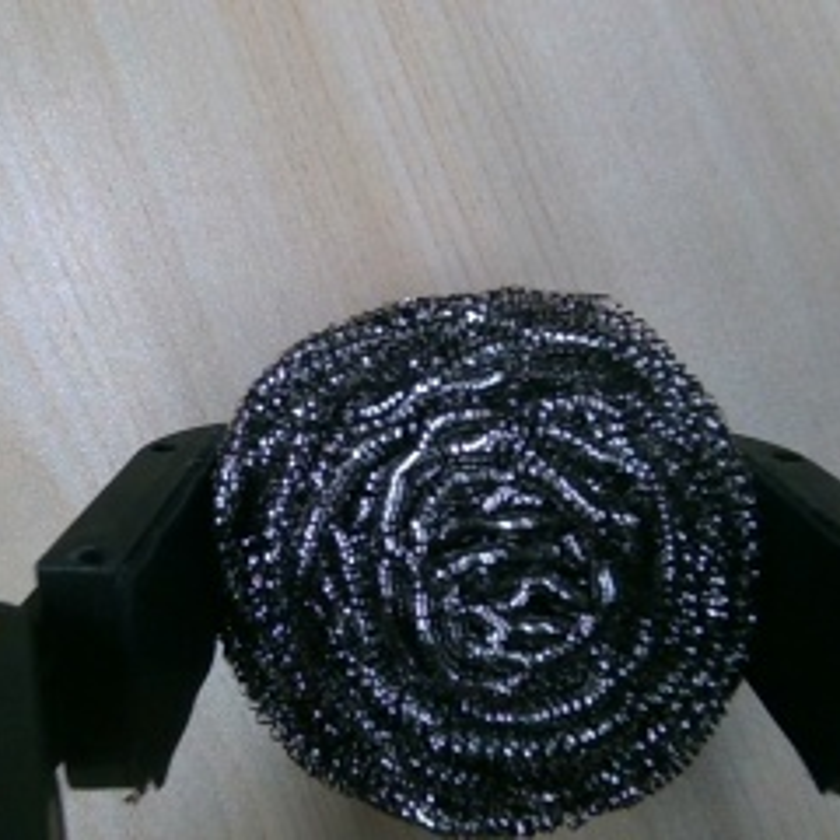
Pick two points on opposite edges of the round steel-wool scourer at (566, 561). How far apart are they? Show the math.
Physical span: about 4.8 cm
Edge pixels: (225, 561), (754, 561)
Apparent span = 754 - 225 = 529 px
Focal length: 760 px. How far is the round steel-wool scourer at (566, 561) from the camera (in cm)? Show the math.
Depth = focal length * physical span / apparent span = 760 * 4.8 / 529 = 6.9 cm
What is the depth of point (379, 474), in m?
0.067
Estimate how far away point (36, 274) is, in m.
0.114
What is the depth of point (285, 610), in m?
0.068
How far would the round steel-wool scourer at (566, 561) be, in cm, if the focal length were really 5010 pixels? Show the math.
Depth = focal length * physical span / apparent span = 5010 * 4.8 / 529 = 45.5 cm
